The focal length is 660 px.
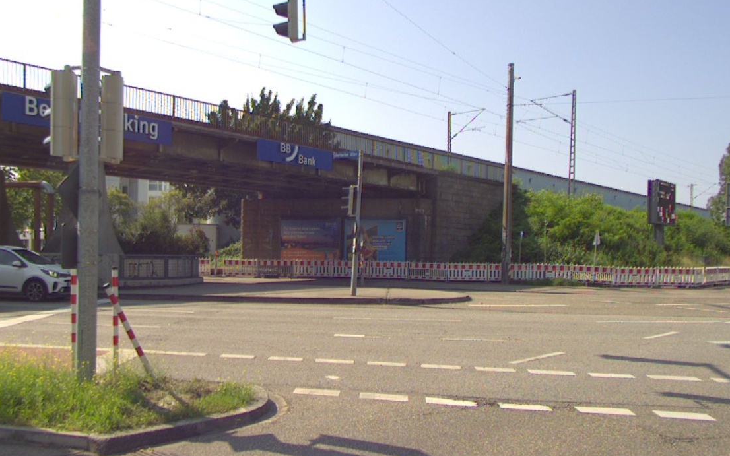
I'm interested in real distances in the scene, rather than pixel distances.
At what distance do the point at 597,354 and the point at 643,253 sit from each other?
3264 cm

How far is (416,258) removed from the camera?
129 feet

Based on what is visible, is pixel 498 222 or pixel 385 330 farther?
pixel 498 222

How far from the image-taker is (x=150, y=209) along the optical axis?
4247 centimetres

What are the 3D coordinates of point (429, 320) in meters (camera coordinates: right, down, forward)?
(1.33, 1.91, 14.43)

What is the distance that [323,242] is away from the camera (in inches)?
1556

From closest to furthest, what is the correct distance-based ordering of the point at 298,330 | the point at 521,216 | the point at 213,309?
the point at 298,330 → the point at 213,309 → the point at 521,216

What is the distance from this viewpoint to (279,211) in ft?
131

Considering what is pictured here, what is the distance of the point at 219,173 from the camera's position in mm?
32622

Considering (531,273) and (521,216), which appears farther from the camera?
(521,216)

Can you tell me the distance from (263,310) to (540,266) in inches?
994

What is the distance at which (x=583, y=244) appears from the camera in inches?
1616

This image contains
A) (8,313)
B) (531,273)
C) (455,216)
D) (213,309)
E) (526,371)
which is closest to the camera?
(526,371)

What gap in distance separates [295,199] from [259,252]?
384cm

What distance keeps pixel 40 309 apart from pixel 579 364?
11797 mm

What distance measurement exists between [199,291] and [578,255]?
1027 inches

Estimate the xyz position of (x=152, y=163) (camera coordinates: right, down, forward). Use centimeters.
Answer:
(-989, -290, 2957)

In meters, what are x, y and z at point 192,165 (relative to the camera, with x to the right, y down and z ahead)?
(-8.19, -2.88, 30.42)

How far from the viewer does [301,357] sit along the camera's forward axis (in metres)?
8.98

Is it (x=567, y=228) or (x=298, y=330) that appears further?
(x=567, y=228)

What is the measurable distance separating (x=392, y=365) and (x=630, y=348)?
4241 millimetres

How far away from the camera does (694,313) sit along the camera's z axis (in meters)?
17.5

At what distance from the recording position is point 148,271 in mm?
20409
